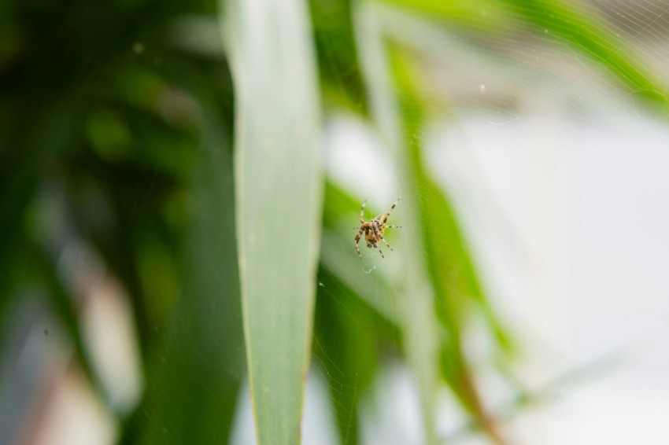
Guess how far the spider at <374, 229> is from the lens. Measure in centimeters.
28.0 cm
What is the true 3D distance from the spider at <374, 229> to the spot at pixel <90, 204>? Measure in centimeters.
9.4 cm
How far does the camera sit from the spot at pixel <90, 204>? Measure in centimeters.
31.9 cm
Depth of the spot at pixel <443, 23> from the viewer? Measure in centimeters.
29.4 cm
